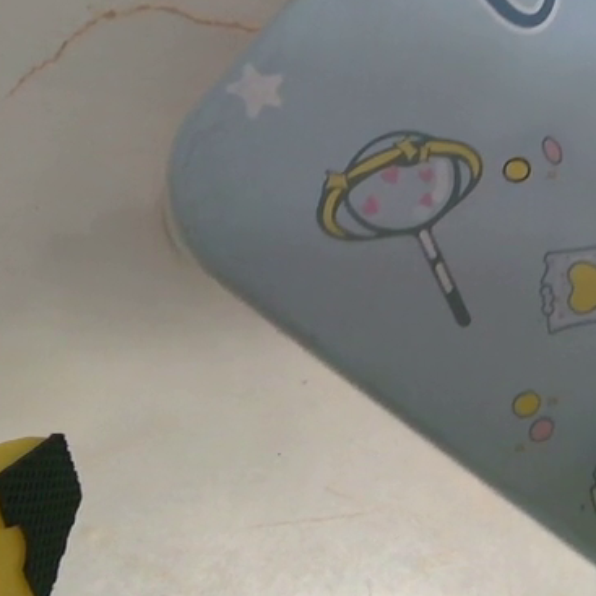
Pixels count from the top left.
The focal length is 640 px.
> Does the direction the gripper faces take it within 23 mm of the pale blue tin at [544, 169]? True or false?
false
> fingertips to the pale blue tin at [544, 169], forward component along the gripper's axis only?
12 mm
